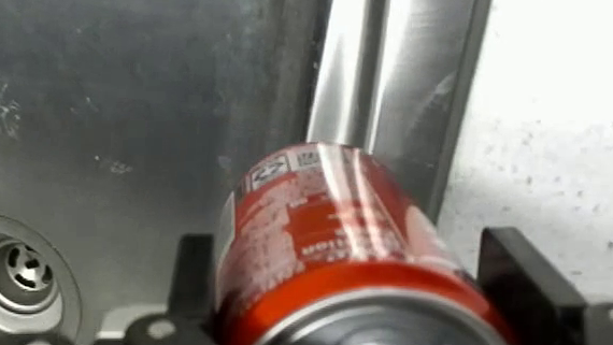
- Could you estimate how far the point at 222,205 is from the camera (meters)? Tell me briefly.
- About 0.422 meters from the camera.
- Could you estimate how far the can seen at 326,225 is from the camera (meters)? Tell me briefly.
- About 0.161 meters from the camera.
- Could you estimate how far the point at 567,272 is from the camera (meters)? Tell me briefly.
- About 0.290 meters from the camera.
- Could you estimate how far the point at 484,252 is from the camera (meters)? Tell me briefly.
- About 0.174 meters from the camera.
- Could you estimate how far the point at 246,261 is from the camera (meters)? Tell me briefly.
- About 0.163 meters from the camera.
- Could you estimate how far the point at 188,193 is from the camera (meters)? Tell me briefly.
- About 0.422 meters from the camera.
- What's the camera depth reading for the point at 6,13 (meters)? Tell me briefly.
- Somewhere near 0.400 meters.
- Say the depth of the point at 496,182. [meters] Answer in a sentence.
- I'd say 0.282 meters.
